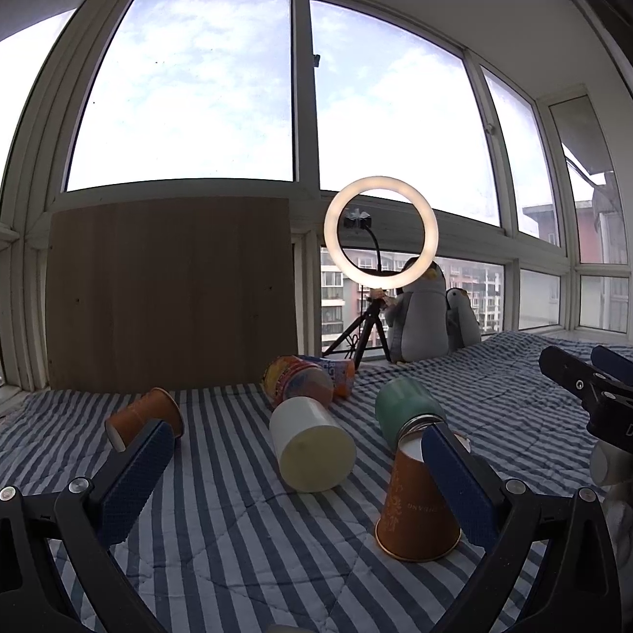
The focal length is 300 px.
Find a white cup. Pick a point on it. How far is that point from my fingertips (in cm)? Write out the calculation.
Where the fingertips would meet: pixel (298, 410), depth ≈ 13.1 cm
White cup: pixel (314, 451), depth ≈ 24.7 cm
Ahead = object depth - fingertip depth = 24.7 - 13.1 = 11.6 cm
Right of the fingertips ≈ 1.4 cm
Down from the fingertips ≈ 6.9 cm
Straight-line distance = √(ahead² + right² + down²) = √(11.6² + 1.4² + 6.9²) = 13.6 cm
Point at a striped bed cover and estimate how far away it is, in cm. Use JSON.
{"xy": [225, 550], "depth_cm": 17.4}
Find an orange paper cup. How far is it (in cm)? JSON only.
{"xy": [122, 427], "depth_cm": 27.5}
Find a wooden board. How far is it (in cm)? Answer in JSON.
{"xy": [176, 293], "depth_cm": 53.8}
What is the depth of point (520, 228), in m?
0.978
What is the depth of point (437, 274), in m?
0.719
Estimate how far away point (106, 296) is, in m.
0.493
